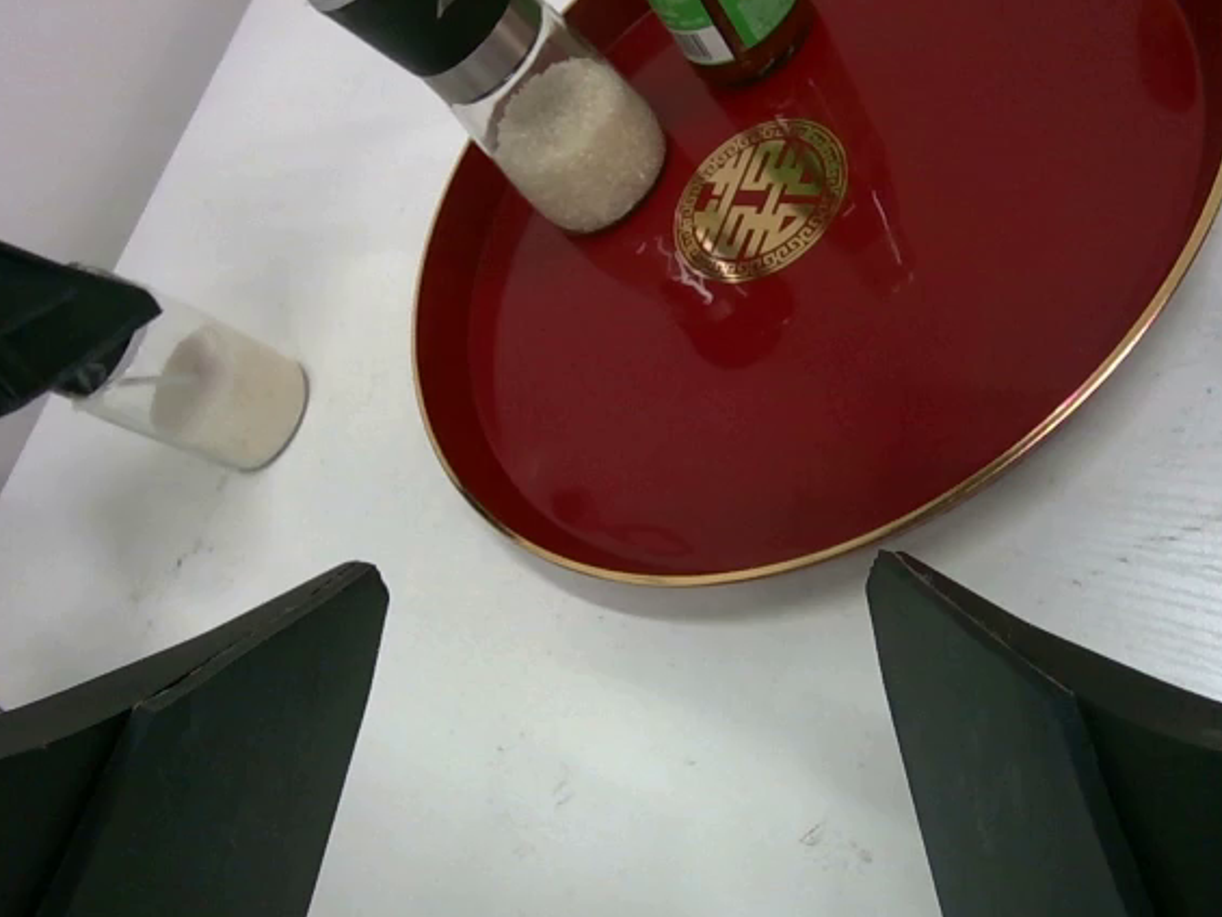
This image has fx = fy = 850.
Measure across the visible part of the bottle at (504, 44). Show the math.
Actual size ≈ 4.9 cm
Edge pixels: (447, 107), (544, 2)
Size in the image = √((544 − 447)² + (107 − 2)²) = 143 px
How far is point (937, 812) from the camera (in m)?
0.114
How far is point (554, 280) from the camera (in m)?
0.356
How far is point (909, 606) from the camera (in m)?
0.125
